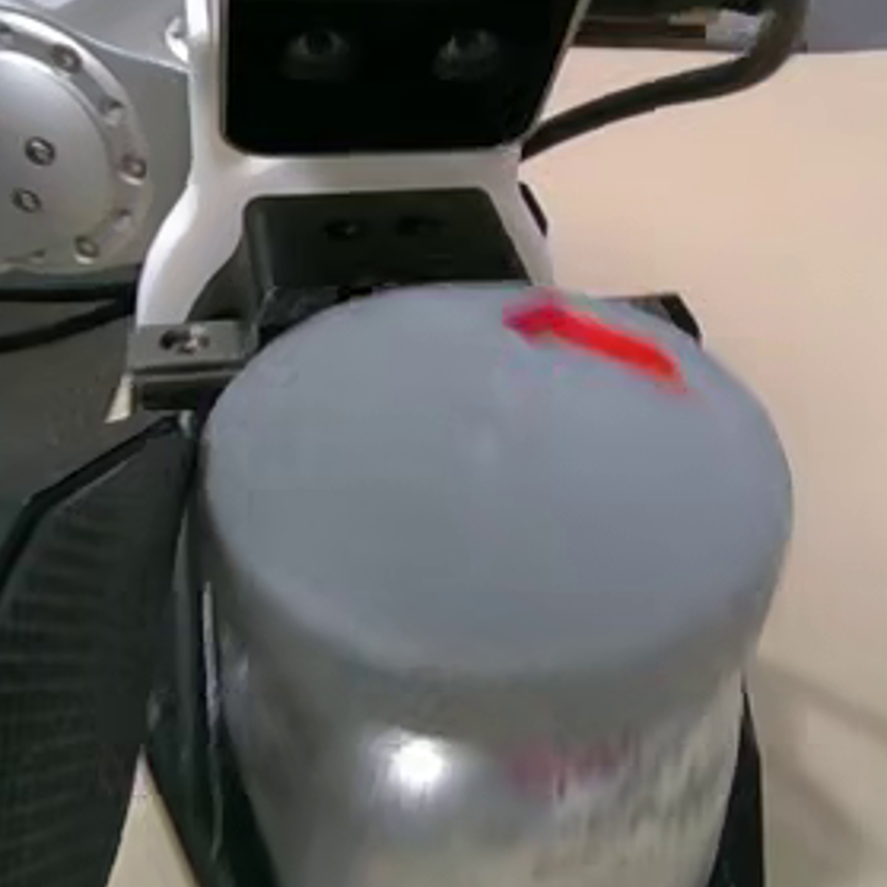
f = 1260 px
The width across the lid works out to 43 millimeters.
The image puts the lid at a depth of 90 millimeters.
